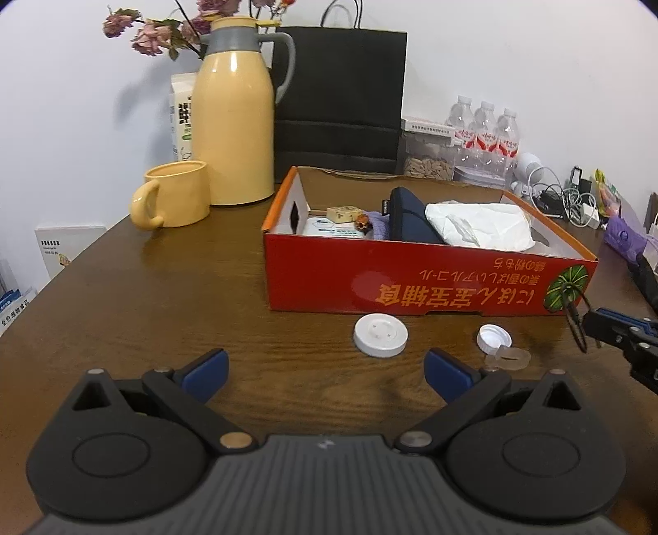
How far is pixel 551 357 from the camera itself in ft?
0.679

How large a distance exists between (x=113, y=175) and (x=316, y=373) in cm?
83.4

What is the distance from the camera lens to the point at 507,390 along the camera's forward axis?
0.265 ft

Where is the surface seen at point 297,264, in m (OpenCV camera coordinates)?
(-0.021, -0.008, 0.223)

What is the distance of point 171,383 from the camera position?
0.267 ft

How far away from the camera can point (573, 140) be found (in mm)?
585

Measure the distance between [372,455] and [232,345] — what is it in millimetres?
178

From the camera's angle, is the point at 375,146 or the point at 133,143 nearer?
the point at 375,146

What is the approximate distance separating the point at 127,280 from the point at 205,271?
0.090 meters

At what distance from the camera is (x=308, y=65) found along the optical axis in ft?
1.559

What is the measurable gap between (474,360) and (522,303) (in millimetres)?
89

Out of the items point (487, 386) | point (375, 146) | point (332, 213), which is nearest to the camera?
point (487, 386)

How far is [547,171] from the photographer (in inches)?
25.06

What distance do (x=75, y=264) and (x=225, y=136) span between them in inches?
10.94

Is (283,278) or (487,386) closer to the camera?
(487,386)

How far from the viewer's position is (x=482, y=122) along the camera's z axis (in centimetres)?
57.9

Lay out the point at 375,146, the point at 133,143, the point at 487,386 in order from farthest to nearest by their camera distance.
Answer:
1. the point at 133,143
2. the point at 375,146
3. the point at 487,386

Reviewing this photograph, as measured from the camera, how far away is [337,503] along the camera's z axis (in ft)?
0.137

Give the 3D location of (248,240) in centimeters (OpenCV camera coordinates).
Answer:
(-9.5, -4.1, 35.9)

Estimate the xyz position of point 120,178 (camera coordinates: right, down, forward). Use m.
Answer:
(-0.574, -0.266, 0.681)

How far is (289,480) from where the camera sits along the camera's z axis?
1.84 inches

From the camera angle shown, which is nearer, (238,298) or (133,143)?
(238,298)

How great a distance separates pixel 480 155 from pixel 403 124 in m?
0.237
